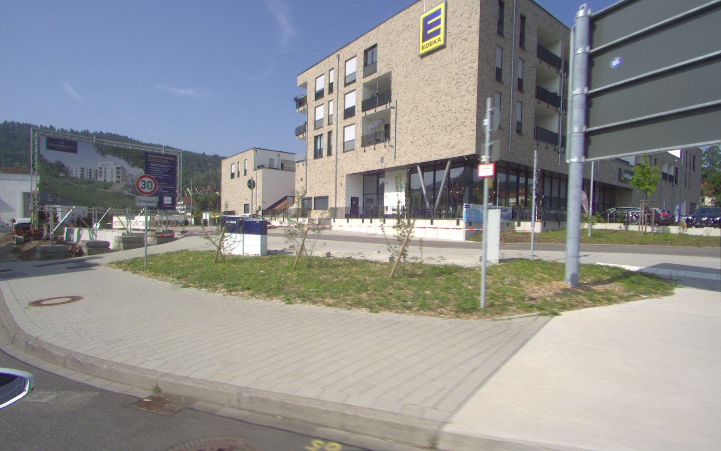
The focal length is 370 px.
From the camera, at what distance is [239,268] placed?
31.7ft

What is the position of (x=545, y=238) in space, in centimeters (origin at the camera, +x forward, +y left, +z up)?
(2076, -1039, -30)

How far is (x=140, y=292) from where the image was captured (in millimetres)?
7222

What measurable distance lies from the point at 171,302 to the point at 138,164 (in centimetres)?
1686

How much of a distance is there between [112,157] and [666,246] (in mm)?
28585

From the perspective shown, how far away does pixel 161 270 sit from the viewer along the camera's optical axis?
1007cm

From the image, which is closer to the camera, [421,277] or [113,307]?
[113,307]

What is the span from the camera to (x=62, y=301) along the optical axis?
666 cm

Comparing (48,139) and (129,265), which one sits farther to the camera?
(48,139)

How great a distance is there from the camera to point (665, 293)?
781 cm

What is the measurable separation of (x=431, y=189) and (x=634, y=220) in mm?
14240

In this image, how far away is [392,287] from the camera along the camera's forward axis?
7.28m

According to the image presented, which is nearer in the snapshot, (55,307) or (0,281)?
(55,307)

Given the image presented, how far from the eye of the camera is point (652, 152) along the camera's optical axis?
21.8 feet

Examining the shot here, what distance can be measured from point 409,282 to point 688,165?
7410cm

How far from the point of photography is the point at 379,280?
7642mm

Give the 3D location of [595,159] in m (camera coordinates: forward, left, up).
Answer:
(7.57, -4.80, 1.43)

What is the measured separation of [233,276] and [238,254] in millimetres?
4733

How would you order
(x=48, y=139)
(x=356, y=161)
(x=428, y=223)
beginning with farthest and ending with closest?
(x=356, y=161), (x=428, y=223), (x=48, y=139)

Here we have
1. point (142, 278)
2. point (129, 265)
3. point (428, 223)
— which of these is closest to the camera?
point (142, 278)

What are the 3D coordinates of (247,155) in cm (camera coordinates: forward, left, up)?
(5709, 1760, 1137)

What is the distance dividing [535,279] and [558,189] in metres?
32.2

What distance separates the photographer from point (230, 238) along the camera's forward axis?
12970 mm
